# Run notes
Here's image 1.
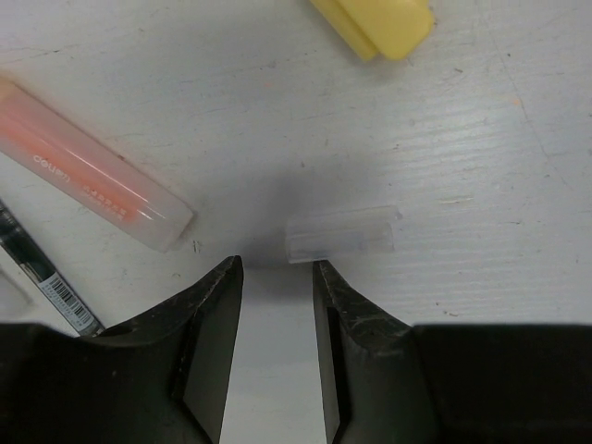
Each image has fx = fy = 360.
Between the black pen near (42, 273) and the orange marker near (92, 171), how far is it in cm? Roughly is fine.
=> 7 centimeters
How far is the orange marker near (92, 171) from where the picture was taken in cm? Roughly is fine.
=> 13 centimeters
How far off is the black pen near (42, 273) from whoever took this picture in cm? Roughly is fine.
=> 16 centimeters
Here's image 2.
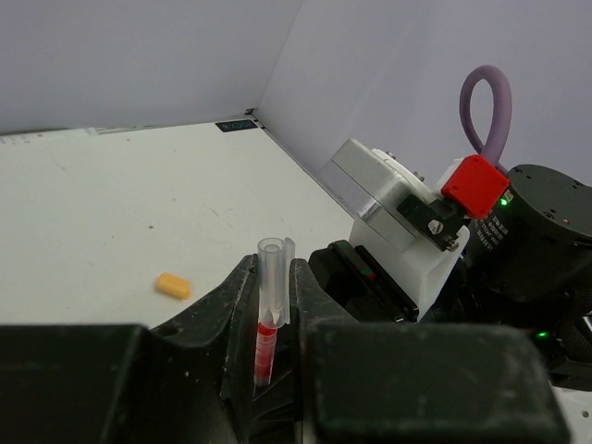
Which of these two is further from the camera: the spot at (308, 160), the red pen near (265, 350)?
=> The spot at (308, 160)
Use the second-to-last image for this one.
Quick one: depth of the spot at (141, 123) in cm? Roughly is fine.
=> 13 centimeters
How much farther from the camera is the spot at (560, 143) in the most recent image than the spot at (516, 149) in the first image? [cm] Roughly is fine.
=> 44 centimeters
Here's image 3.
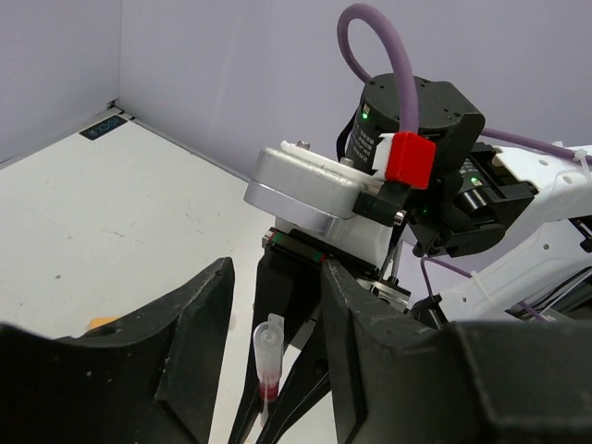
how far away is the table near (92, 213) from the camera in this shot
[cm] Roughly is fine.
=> 61 centimeters
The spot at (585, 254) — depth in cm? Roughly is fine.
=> 39 centimeters
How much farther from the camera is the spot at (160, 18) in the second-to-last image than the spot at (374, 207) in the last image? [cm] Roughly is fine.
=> 45 centimeters
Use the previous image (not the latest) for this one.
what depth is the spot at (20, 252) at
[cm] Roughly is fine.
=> 43 centimeters
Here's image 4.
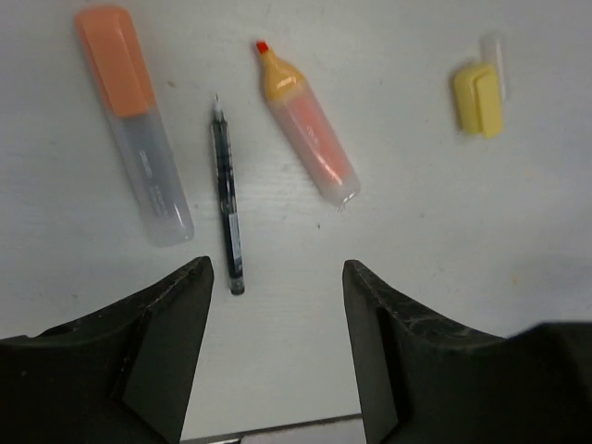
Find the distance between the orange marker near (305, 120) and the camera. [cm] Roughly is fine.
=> 20 centimeters
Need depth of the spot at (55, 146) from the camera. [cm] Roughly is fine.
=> 18 centimeters
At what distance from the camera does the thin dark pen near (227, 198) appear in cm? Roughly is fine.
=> 21 centimeters
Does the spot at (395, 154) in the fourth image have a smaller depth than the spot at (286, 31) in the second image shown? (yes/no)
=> Yes
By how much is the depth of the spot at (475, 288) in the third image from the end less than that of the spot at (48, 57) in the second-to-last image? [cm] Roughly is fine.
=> 41 centimeters
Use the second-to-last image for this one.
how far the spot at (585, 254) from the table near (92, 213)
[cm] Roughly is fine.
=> 69 centimeters
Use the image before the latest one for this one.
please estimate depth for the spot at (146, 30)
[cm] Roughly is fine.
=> 73 centimeters
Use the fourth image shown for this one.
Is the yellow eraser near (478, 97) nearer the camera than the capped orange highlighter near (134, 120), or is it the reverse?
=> The capped orange highlighter
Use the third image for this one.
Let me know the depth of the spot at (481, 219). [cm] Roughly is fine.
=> 25 centimeters
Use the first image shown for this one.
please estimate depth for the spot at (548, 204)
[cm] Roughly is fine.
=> 13 centimeters
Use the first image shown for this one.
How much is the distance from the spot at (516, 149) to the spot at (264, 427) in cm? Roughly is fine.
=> 19 centimeters
